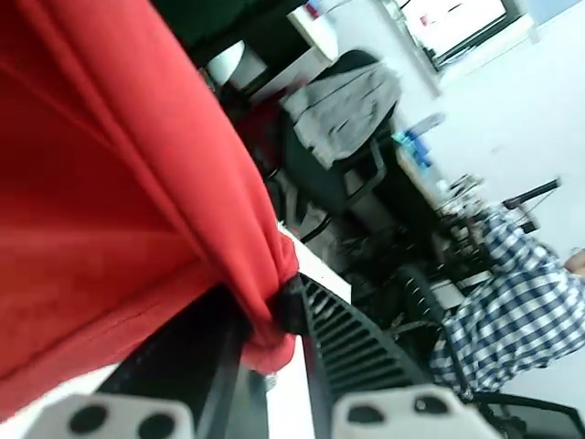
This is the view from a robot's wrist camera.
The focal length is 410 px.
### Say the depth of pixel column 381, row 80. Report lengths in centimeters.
It's about 186.3 cm away.

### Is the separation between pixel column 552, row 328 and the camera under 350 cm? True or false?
True

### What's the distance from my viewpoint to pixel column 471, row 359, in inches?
Close to 65.6 in.

